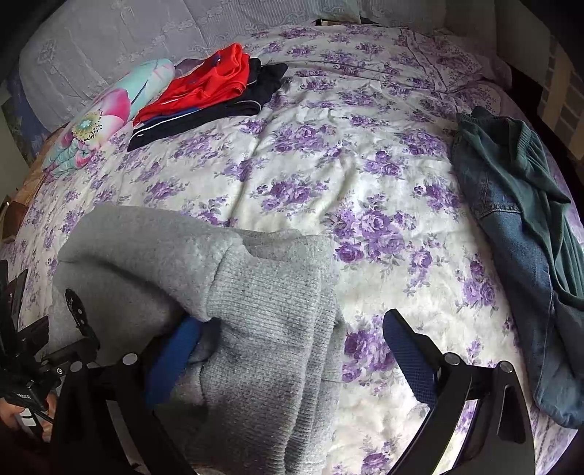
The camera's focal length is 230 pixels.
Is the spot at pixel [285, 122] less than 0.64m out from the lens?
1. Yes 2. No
1
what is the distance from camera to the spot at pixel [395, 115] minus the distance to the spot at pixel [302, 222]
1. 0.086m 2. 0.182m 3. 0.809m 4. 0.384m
1
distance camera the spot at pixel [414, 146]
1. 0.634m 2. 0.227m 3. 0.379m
2
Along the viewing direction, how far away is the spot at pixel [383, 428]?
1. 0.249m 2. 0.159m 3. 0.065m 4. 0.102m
4
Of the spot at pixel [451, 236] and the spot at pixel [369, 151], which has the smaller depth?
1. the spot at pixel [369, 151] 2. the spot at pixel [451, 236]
2
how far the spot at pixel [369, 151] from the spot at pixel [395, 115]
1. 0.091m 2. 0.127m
2
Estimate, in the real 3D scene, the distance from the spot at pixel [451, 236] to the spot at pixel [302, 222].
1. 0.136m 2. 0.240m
1
